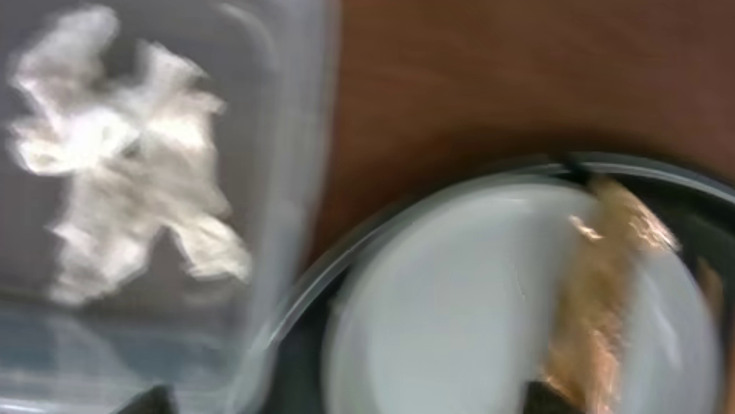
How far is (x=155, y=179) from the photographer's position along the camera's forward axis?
0.225m

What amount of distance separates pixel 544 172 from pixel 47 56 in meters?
0.237

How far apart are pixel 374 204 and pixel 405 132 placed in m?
0.040

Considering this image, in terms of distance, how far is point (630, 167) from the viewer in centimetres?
24.4

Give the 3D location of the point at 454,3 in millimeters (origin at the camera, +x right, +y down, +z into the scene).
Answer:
(44, -104, 264)

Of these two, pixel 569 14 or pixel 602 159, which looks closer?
pixel 602 159

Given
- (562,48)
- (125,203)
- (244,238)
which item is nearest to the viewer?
(125,203)

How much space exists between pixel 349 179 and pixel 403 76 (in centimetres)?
6.0

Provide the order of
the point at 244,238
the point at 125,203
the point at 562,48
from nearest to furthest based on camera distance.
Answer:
the point at 125,203
the point at 244,238
the point at 562,48

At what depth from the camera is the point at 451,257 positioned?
0.254 metres

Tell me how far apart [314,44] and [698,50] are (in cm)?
20.2

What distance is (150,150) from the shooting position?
22.7 centimetres

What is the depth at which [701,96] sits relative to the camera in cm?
27.2

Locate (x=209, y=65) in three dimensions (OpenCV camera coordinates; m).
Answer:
(-0.078, -0.070, 0.249)

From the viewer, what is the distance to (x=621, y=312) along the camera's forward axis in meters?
0.226

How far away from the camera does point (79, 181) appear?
223 millimetres

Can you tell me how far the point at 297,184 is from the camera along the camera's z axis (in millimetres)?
252

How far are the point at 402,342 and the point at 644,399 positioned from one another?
0.129 meters

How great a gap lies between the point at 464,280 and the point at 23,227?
220mm

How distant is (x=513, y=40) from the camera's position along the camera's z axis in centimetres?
26.6

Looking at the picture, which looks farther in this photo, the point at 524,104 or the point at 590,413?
the point at 524,104

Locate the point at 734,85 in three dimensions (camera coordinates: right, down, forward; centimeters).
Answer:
(19.5, -6.4, 27.4)

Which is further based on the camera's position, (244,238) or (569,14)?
(569,14)
